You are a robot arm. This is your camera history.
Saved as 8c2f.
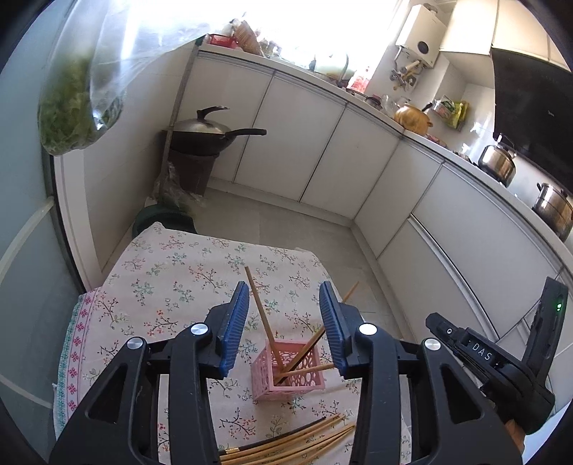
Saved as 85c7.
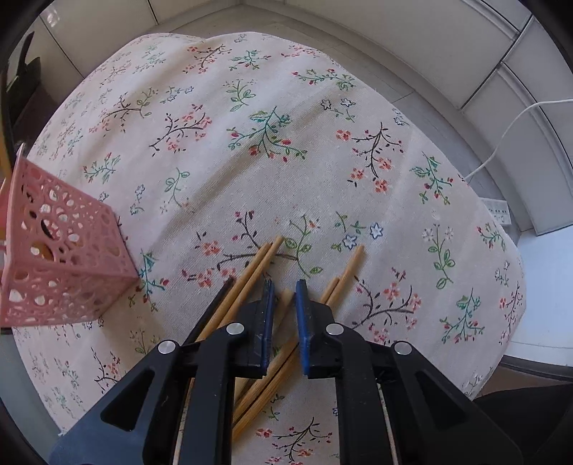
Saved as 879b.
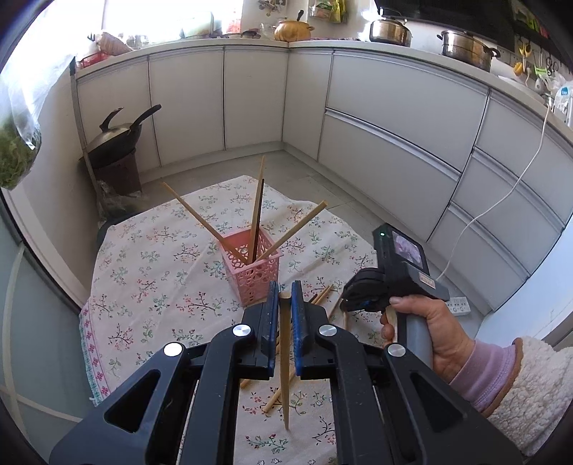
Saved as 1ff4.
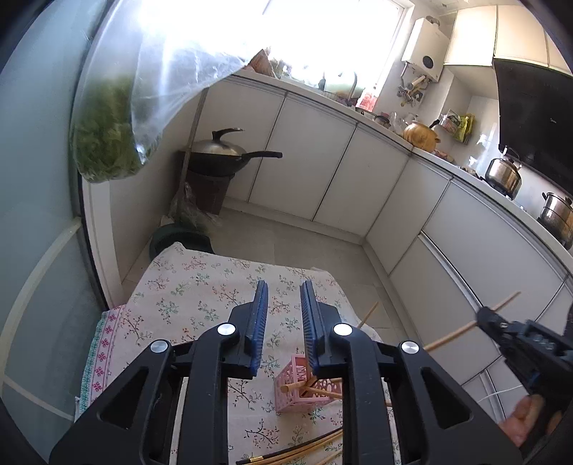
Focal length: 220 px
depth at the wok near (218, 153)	76.7 centimeters
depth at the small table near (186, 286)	41.8 centimeters
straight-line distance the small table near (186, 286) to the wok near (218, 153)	54.1 centimeters
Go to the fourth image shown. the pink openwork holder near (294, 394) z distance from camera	23.9 centimeters
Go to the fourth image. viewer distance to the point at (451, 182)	80.5 centimeters
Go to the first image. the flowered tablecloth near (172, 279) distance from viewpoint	38.1 centimeters
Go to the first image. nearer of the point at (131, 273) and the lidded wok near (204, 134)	The point at (131, 273)
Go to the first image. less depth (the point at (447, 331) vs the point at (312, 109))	The point at (447, 331)
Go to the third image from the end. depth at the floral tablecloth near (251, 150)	13.8 centimeters
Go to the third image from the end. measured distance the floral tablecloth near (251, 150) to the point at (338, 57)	64.7 centimeters
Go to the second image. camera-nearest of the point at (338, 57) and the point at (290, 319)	The point at (290, 319)
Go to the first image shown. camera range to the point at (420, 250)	86.1 centimeters
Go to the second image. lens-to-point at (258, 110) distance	14.5 centimeters
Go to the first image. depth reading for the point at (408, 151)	102.6 centimeters
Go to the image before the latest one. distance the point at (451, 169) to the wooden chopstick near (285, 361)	77.8 centimeters
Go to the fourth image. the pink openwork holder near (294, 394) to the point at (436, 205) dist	102.5 centimeters
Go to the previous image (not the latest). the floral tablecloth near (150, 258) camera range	39.1 centimeters
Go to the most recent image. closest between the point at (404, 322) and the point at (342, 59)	The point at (404, 322)
